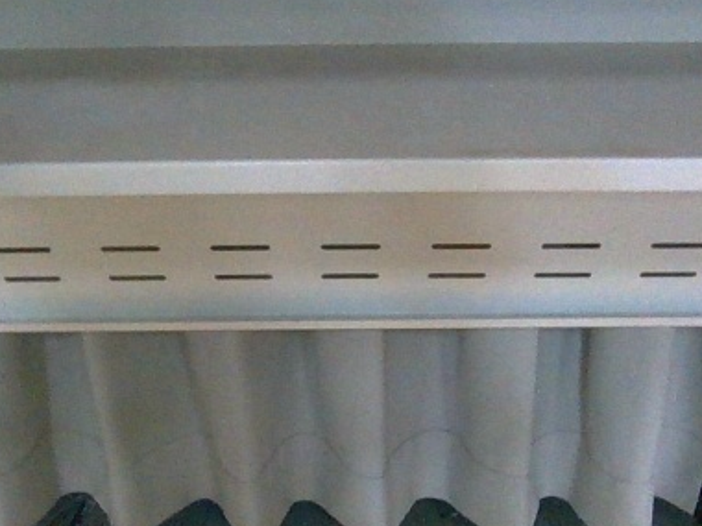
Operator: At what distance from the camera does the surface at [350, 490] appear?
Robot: 723 millimetres
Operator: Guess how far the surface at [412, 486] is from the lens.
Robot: 740 millimetres
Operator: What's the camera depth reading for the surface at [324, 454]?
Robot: 756 millimetres
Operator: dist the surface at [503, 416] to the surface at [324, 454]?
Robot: 188 millimetres
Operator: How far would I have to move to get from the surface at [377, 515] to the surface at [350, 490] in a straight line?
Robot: 39 millimetres
